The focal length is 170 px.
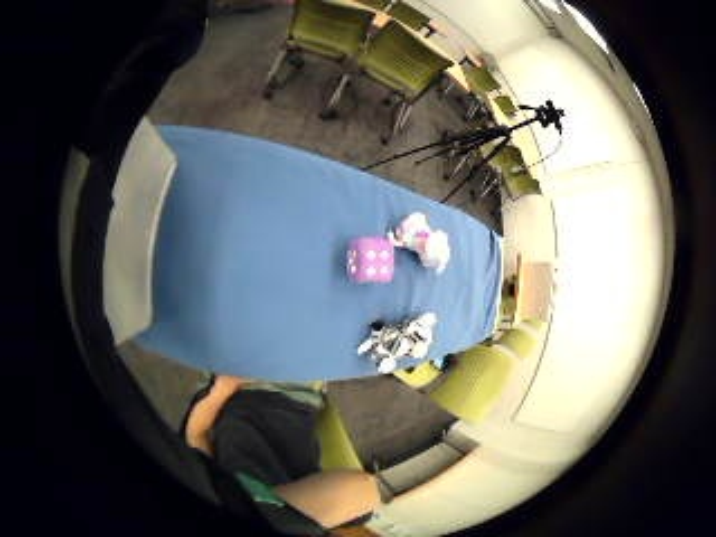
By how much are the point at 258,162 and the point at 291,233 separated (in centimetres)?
15.4

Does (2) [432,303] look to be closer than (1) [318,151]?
Yes

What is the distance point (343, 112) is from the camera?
1.095 m

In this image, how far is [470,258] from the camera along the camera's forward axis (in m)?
0.531

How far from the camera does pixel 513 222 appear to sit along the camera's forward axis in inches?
79.27

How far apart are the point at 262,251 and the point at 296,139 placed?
1086 millimetres

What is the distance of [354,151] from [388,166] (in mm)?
311

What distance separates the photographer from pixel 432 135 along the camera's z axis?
1570 mm

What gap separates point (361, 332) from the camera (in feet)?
1.135

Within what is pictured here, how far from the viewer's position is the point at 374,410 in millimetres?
1235

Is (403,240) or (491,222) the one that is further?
(491,222)

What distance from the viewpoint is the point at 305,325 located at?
0.292 m

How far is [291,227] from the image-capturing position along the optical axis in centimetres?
28.6

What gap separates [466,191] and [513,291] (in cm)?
140.7

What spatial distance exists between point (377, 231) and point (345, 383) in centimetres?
135.8

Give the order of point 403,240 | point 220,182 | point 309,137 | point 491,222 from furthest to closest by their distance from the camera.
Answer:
point 491,222, point 309,137, point 403,240, point 220,182

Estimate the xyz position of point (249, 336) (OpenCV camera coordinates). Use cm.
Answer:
(-19.9, 13.7, 24.2)

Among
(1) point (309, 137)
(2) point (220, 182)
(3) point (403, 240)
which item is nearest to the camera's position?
(2) point (220, 182)

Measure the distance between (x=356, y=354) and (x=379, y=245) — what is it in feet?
0.800

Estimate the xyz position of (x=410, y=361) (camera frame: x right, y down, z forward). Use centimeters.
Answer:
(13.0, 28.6, 41.1)

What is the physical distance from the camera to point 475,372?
77.1cm

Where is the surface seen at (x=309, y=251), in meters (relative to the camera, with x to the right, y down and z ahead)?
(-0.098, -0.012, 0.301)

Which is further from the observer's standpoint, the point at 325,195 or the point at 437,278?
the point at 437,278
